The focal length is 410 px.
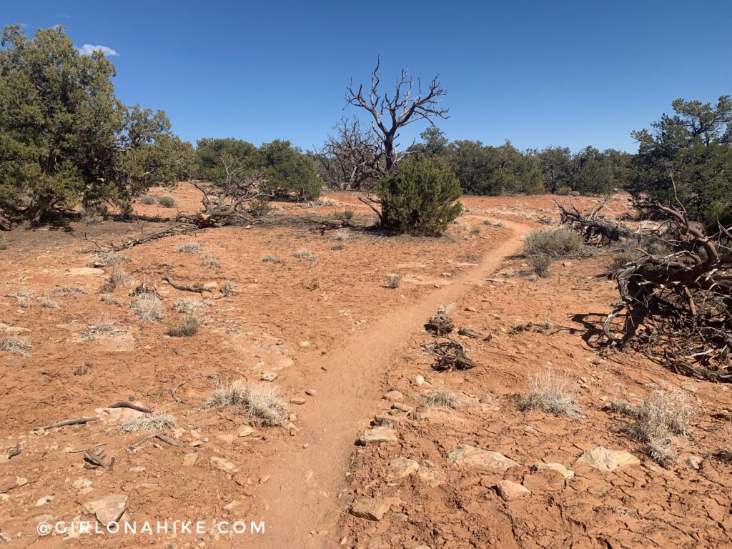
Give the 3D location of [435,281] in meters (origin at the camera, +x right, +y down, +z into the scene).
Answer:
(1.71, 0.17, 10.16)

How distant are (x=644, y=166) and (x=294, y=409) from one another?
85.1 ft

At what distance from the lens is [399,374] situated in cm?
553

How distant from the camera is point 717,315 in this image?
600 cm

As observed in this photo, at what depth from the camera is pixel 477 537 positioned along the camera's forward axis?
277 cm

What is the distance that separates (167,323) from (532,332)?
19.5 feet

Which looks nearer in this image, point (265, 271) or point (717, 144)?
point (265, 271)

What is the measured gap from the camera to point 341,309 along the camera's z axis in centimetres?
805

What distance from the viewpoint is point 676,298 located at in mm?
6480

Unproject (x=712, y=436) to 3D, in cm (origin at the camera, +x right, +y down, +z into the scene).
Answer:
(312, 146, 373)

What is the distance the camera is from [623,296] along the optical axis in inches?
245

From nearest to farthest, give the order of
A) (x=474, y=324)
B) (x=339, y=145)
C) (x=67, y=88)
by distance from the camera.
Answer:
(x=474, y=324)
(x=67, y=88)
(x=339, y=145)

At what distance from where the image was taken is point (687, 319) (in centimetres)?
606

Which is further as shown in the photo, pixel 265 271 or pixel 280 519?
pixel 265 271

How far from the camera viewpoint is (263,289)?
920cm

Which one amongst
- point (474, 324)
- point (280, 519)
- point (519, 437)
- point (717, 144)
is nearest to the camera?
point (280, 519)

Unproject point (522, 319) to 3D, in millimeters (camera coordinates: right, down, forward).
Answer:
(2786, 806, 7352)

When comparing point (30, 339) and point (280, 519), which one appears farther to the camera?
point (30, 339)

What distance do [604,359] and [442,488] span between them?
3.65 meters

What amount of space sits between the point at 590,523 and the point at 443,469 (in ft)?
3.72

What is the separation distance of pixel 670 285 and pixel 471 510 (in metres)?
5.23

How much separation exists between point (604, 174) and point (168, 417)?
133ft

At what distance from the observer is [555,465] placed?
3.37 m
